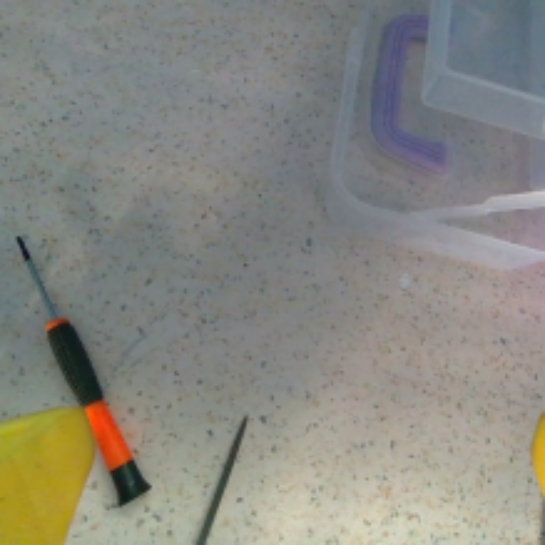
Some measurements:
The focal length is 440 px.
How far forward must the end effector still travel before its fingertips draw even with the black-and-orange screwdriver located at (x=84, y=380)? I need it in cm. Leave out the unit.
9.5
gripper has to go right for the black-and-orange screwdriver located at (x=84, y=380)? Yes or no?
No.
